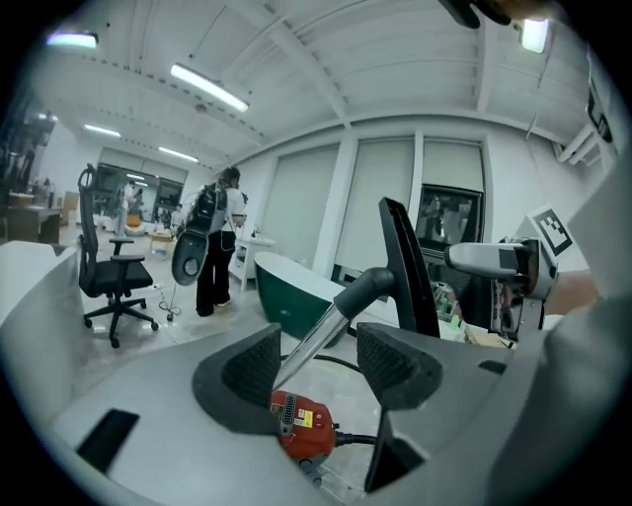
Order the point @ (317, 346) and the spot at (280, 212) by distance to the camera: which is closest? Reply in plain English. The point @ (317, 346) sits closer.
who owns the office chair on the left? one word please unknown
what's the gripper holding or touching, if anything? a silver tube with a black head
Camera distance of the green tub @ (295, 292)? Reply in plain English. Estimated at 1.23 m.
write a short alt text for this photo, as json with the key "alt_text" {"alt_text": "wrist camera view of a gripper in a bright white room, with an office chair, a bathtub and a person standing in the background"}
